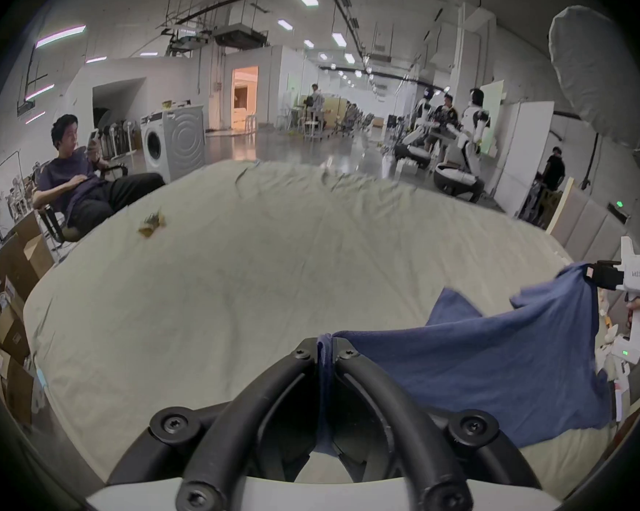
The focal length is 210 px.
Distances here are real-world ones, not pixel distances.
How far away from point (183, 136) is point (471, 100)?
3.594 m

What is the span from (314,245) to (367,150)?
15.330 feet

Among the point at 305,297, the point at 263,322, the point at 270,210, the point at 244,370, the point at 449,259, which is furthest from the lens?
the point at 270,210

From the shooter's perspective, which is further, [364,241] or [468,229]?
[468,229]

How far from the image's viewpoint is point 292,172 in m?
0.813

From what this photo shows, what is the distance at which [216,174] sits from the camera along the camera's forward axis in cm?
76.6

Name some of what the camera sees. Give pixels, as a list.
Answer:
- shirt (505,371)

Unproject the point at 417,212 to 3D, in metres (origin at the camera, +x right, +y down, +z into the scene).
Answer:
(0.318, -0.140, 0.624)

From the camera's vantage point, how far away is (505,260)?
464 millimetres

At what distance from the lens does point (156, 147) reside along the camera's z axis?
62.28 inches

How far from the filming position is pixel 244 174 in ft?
2.520

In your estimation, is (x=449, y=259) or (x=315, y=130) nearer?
(x=449, y=259)

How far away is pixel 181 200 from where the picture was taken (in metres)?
0.568

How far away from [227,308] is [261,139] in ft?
17.282

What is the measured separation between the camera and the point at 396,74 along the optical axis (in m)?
4.510

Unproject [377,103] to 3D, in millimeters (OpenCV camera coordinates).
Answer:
(1787, -4768, 5189)

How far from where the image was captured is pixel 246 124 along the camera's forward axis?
209.68 inches

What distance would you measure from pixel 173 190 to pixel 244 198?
330 mm
